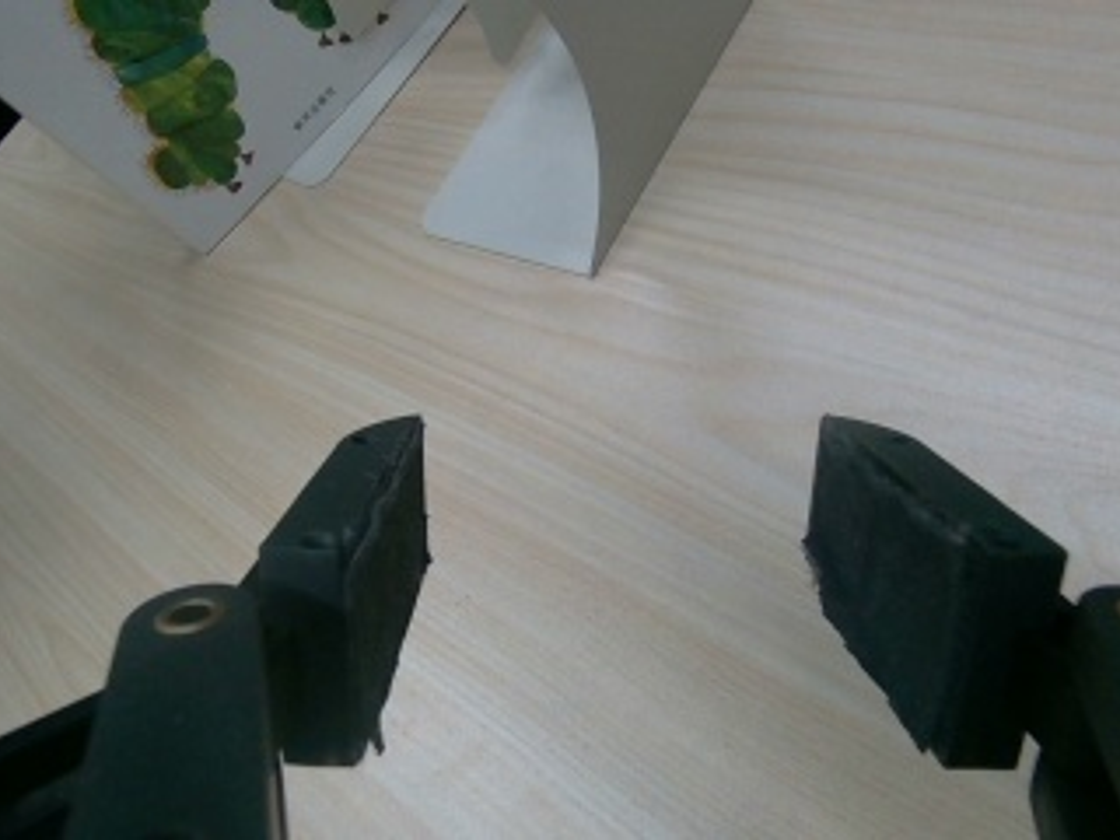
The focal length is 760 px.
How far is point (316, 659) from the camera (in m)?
0.072
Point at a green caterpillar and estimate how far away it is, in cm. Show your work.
Location: (180, 85)
Edges: (128, 107), (222, 60)
Span in pixels = √((222 - 128)² + (107 - 60)²) = 105 px
Actual span ≈ 4.2 cm
Distance = focal length · actual span / span in pixels = 760 · 4.2 / 105 = 30.4 cm
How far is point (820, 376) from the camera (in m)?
0.215
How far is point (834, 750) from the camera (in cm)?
17.5
